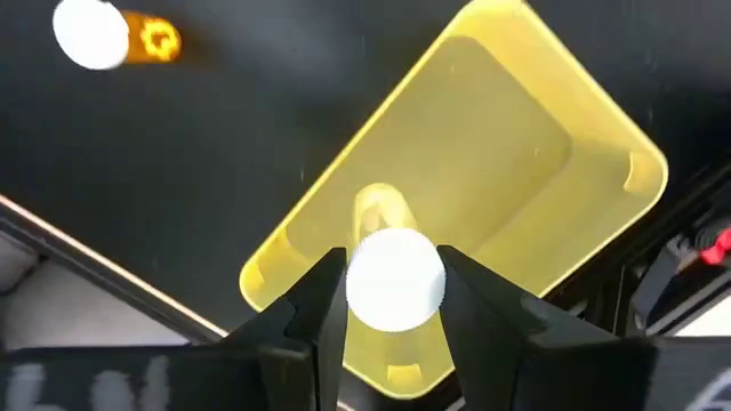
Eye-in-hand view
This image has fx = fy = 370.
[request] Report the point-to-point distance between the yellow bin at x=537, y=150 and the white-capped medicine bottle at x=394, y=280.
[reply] ~17.4 cm
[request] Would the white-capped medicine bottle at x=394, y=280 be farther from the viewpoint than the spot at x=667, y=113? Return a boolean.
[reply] False
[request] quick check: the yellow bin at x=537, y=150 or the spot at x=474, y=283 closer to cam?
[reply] The spot at x=474, y=283
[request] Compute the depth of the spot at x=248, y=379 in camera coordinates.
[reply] ~3.4 cm
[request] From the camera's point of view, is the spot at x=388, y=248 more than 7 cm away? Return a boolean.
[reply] True
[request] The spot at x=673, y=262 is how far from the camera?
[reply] ~22.6 cm
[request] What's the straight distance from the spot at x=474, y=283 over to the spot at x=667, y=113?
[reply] ~21.7 cm
